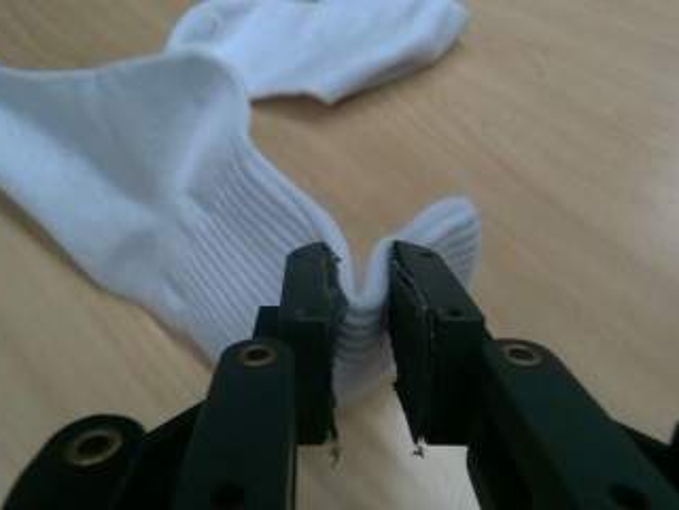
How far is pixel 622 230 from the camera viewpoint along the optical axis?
0.182 m

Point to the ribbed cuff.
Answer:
(221, 245)

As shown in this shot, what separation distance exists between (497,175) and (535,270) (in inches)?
1.87

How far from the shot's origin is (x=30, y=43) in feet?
0.862

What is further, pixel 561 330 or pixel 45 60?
pixel 45 60

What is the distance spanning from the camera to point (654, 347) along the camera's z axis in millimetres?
157

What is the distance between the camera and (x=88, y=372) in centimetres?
15.5

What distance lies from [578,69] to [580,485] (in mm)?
240

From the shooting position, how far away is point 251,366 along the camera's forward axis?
67 millimetres

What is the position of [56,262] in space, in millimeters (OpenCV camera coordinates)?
(-114, 3, 180)

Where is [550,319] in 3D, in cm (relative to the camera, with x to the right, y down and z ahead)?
(7.3, 2.2, 16.3)

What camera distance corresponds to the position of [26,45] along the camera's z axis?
0.262 m

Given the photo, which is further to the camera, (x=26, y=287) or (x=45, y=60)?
(x=45, y=60)

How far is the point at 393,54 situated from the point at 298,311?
175mm

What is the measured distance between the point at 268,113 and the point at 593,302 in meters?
0.161

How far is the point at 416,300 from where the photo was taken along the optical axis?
0.082 metres

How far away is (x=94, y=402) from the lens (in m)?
0.149
